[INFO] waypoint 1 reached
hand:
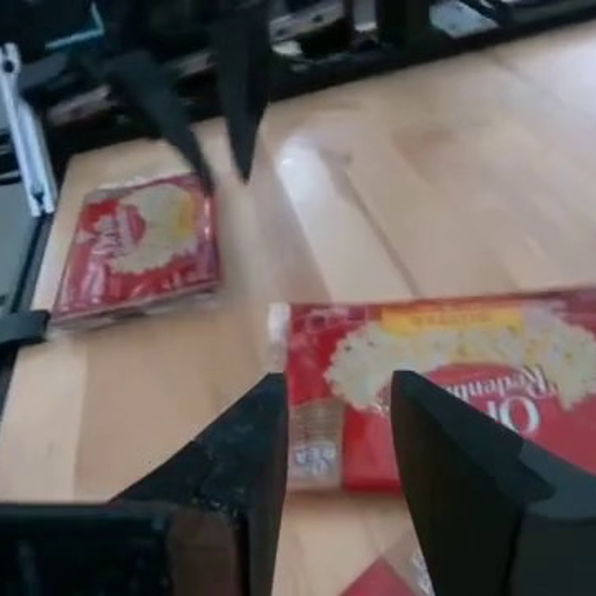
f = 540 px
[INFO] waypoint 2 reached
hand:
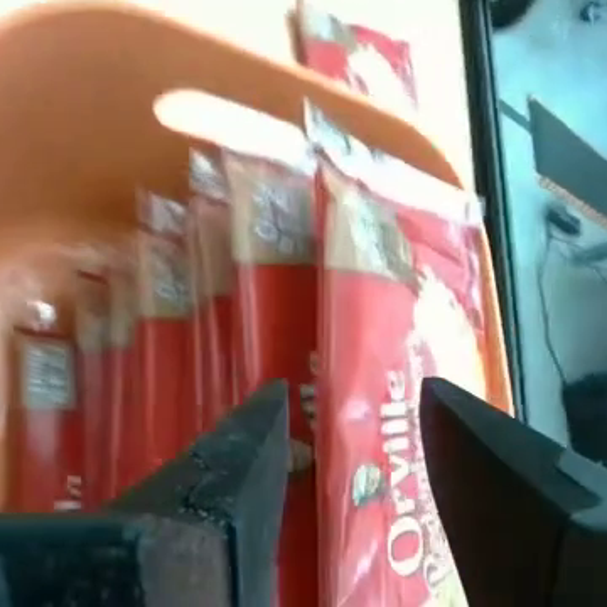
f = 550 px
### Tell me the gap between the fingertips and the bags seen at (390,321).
1.3 inches.

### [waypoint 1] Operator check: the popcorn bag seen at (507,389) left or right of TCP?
Right.

